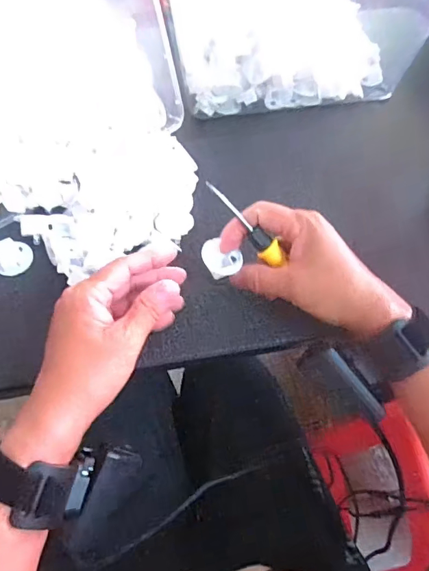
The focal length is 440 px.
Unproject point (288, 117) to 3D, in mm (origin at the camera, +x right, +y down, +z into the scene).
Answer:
(131, -297, 784)

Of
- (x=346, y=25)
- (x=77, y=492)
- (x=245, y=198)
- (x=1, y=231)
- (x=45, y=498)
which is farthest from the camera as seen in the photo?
(x=245, y=198)

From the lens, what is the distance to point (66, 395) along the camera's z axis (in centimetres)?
27.1

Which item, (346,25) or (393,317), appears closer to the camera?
(393,317)

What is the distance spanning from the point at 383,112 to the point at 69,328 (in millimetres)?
603

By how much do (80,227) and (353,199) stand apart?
0.505 m

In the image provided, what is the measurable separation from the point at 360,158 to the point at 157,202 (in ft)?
1.454

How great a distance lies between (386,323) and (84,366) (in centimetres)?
20.2

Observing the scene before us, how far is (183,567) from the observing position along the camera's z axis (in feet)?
1.383

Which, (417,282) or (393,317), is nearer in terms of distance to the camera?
(393,317)

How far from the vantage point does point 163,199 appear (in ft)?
1.367

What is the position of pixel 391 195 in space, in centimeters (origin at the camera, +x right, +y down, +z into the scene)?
(27.7, -14.1, 69.3)

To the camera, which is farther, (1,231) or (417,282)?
(417,282)

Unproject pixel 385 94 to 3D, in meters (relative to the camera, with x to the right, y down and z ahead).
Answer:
(0.207, -0.232, 0.537)

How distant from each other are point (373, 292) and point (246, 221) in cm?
10.5

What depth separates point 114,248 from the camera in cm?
38.2

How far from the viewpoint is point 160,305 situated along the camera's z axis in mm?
310

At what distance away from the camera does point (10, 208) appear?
15.71 inches

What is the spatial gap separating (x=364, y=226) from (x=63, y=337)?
1.905ft

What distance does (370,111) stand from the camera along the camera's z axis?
0.697 m

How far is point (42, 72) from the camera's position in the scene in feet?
1.461

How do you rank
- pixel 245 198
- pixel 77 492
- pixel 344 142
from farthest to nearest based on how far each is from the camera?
pixel 245 198 → pixel 344 142 → pixel 77 492

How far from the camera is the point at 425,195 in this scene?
0.647m
